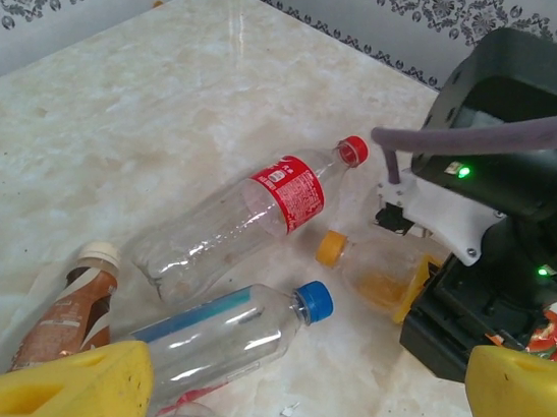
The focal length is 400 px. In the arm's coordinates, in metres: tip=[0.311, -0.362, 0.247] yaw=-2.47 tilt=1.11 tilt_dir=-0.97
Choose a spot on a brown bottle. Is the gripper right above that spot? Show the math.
Brown bottle: pixel (74, 325)
Spot straight below the gripper: below the picture
Error right in the picture ~ -0.132 m
Error up in the picture ~ 0.073 m
Picture right, in the arm's axes = (cos(yaw), sin(yaw)) = (cos(-2.47), sin(-2.47)) = (-0.783, -0.622)
Picture up, in the arm's axes = (-sin(yaw), cos(yaw)) = (0.622, -0.783)
Move = error right * picture right + error up * picture up = -0.132 * (-0.783, -0.622) + 0.073 * (0.622, -0.783) = (0.149, 0.025) m
Target = tip + move = (0.311, -0.362) + (0.149, 0.025) = (0.460, -0.337) m
Length of the move = sqrt(0.149**2 + 0.025**2) = 0.151 m
Lined up (within 0.02 m)? 0.151 >= 0.02, so no
